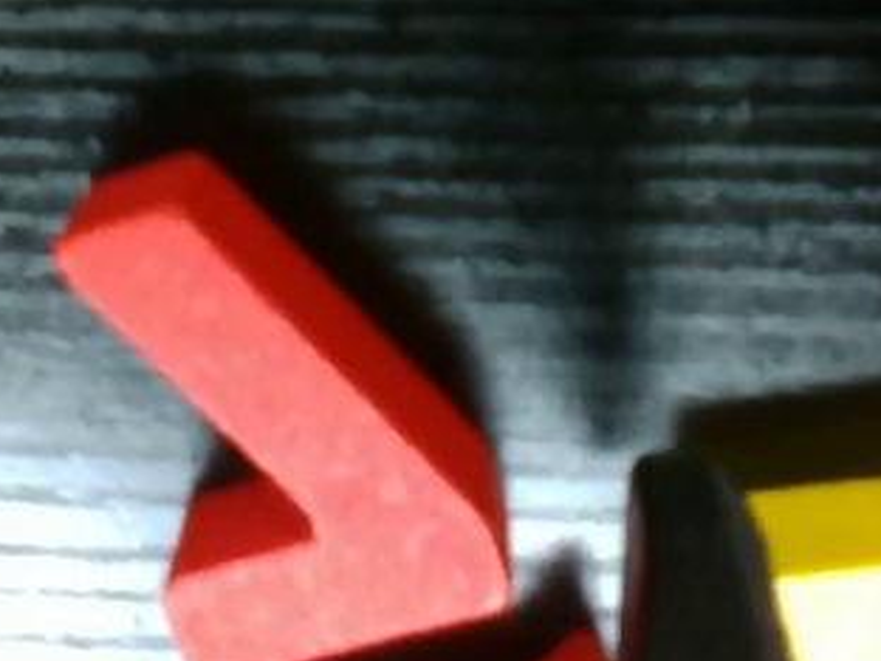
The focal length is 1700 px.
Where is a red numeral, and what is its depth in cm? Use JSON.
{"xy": [365, 540], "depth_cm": 12.6}
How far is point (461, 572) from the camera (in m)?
0.126
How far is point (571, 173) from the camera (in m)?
0.127
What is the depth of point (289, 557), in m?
0.126
